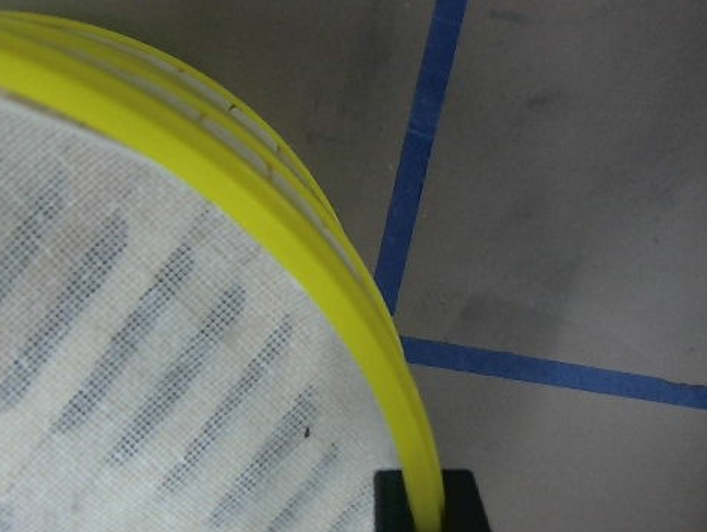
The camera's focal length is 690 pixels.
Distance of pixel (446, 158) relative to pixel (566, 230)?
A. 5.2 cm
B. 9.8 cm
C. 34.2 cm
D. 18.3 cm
A.
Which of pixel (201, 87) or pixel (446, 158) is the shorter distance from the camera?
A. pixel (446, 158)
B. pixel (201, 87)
B.
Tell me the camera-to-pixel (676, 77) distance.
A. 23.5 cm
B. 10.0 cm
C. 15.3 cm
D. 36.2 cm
A.
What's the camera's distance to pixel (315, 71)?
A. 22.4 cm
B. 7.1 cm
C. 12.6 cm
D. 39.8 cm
A.
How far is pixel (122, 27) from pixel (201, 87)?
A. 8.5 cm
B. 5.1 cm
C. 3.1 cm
A.
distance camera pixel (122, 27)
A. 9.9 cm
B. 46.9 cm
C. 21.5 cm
C.
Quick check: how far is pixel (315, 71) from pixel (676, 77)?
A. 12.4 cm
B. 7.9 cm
A.
